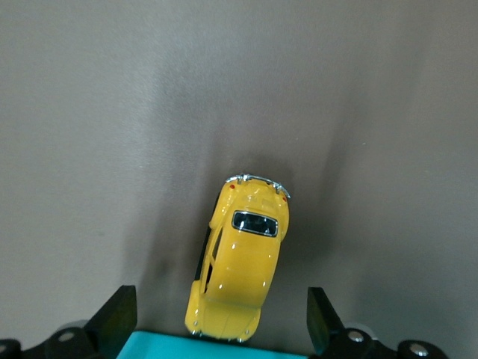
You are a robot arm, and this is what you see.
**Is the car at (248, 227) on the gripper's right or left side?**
right

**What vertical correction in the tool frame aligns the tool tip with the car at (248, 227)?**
42 mm up

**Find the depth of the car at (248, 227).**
approx. 144 mm

